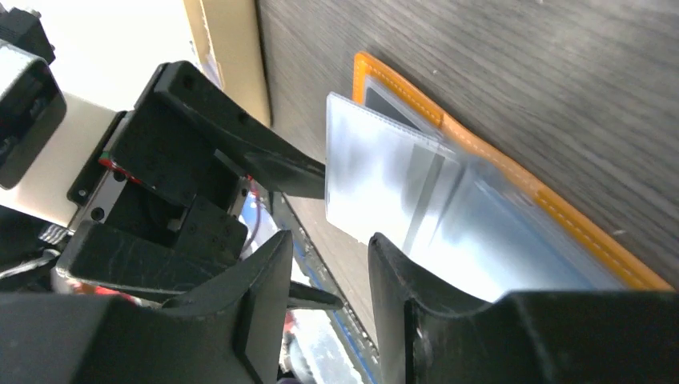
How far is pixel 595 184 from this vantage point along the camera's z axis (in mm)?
94

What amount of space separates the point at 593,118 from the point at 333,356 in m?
0.503

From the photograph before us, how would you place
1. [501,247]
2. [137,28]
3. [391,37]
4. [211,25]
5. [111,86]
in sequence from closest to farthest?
[501,247] < [391,37] < [211,25] < [137,28] < [111,86]

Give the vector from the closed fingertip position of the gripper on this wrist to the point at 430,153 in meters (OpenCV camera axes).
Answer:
(0.039, -0.034, -0.018)

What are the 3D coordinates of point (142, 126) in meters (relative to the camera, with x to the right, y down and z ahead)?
(-0.090, -0.033, 0.161)

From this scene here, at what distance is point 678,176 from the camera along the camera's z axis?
0.078 meters

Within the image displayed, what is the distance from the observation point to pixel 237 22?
0.908 feet

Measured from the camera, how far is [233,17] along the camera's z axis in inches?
10.77

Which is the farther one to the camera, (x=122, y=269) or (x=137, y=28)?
(x=137, y=28)

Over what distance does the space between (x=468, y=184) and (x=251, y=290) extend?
85 mm

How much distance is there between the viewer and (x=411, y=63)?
0.143 m

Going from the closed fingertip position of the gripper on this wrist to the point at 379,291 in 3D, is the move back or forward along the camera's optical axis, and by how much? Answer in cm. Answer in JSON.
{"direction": "back", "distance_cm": 4.1}

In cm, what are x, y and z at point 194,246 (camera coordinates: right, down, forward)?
(-7.7, 2.7, 18.9)

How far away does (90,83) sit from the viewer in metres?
0.637

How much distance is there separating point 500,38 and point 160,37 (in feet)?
2.305

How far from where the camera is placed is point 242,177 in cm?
23.2

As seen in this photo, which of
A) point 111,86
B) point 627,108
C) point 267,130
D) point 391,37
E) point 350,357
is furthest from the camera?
point 111,86

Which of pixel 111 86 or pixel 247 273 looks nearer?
pixel 247 273

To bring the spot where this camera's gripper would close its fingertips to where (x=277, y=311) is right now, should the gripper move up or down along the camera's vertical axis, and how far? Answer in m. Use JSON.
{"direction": "down", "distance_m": 0.018}

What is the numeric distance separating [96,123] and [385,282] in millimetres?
152

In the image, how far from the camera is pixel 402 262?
103mm

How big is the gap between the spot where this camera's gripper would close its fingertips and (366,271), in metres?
0.140

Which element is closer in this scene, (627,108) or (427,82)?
(627,108)

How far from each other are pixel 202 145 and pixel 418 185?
0.119 meters

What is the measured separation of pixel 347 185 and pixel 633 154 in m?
0.118

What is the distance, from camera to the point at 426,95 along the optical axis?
142mm

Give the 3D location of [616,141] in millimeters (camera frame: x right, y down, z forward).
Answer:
(71, -14, 86)
